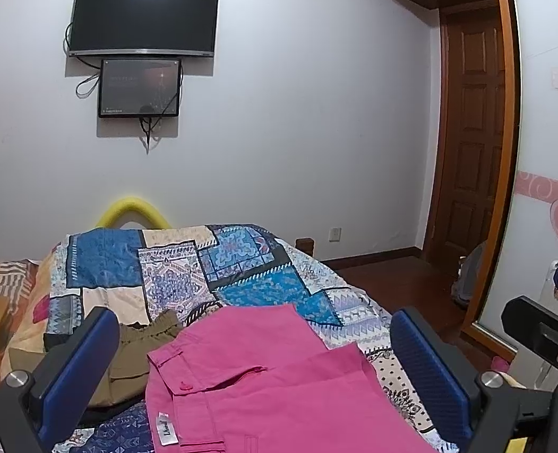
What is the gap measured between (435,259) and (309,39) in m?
1.85

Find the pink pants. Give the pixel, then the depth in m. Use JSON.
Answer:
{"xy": [280, 411], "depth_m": 0.347}

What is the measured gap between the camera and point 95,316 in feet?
0.32

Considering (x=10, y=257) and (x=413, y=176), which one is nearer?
(x=10, y=257)

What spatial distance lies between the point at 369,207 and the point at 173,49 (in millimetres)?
1628

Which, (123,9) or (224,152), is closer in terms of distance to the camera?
(123,9)

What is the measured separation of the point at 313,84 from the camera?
5.895 feet

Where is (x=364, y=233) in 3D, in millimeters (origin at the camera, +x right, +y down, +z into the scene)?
(620, 49, 2310)

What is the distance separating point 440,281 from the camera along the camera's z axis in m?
2.14

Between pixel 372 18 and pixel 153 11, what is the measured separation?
56.81 inches

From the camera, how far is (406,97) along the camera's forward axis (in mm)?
2138

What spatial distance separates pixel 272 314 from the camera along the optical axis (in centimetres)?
61.7

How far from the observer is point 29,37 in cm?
104.9

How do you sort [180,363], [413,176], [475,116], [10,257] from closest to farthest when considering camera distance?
1. [180,363]
2. [10,257]
3. [475,116]
4. [413,176]

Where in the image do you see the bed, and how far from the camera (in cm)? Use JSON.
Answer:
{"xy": [168, 262], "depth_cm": 86.2}

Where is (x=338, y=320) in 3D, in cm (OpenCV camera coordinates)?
(13.4, 21.0, 70.0)

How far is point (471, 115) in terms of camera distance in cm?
194.3

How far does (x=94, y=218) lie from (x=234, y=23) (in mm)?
1277

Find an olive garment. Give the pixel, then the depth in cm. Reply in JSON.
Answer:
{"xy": [136, 363], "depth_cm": 48.8}

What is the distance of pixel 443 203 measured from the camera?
228.7cm
